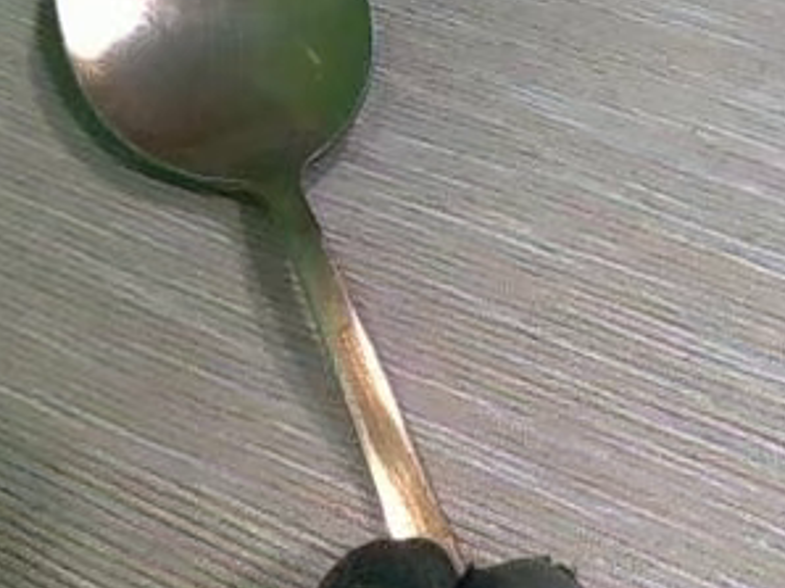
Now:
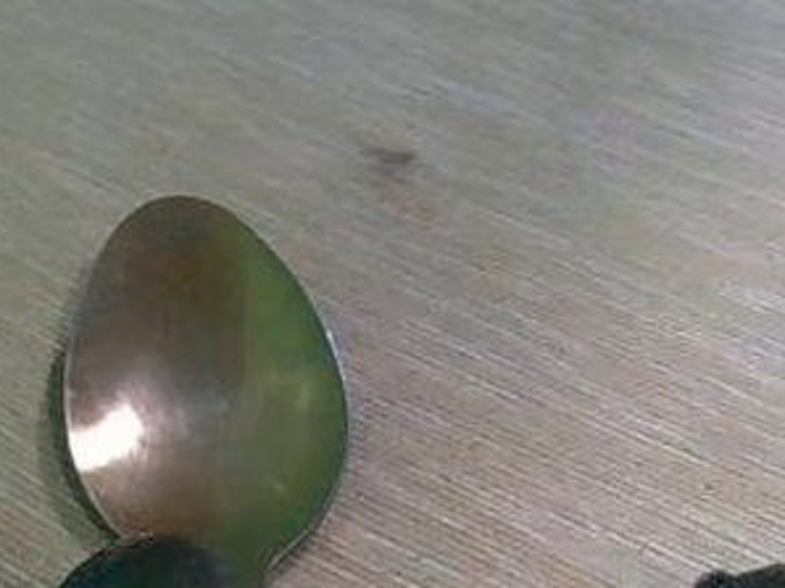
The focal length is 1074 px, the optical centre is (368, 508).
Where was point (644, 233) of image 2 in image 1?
out of view
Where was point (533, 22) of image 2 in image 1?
out of view
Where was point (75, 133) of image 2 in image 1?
out of view
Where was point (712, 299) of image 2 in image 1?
out of view
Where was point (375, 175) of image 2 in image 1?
out of view
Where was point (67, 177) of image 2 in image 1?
out of view
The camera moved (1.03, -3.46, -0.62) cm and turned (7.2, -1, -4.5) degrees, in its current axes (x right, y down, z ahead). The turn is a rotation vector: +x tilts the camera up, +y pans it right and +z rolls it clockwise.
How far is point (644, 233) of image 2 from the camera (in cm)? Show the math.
In image 1: out of view, so can't triangulate
Depth ≈ 18.8 cm
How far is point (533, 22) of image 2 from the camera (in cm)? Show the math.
In image 1: out of view, so can't triangulate
Depth ≈ 22.1 cm
